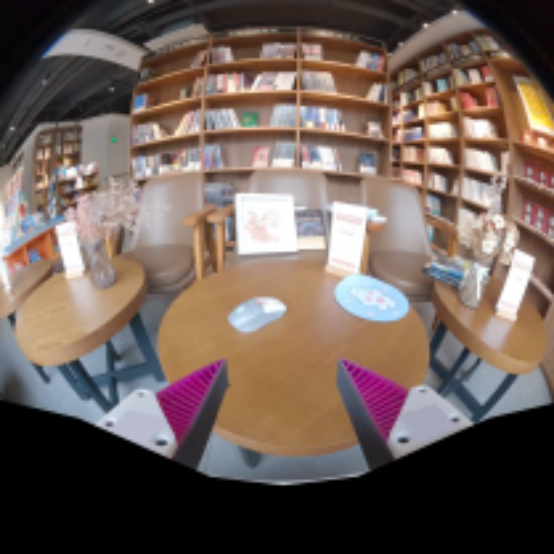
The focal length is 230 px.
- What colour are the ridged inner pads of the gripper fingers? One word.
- Magenta
- By how much does the camera's distance to the round wooden table located at (284, 364) exceed its distance to the spot at (316, 454)?
- 5.1 in
- The spot at (438, 239) to the round wooden table located at (284, 364), how far?
- 128.5 in
- Does the spot at (194, 255) fall at a range of less than 20 in from the camera?
- no
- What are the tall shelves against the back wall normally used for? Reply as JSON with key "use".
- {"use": "storing and displaying books"}
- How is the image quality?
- The photo is well lit but low in resolution, with strong fisheye distortion.
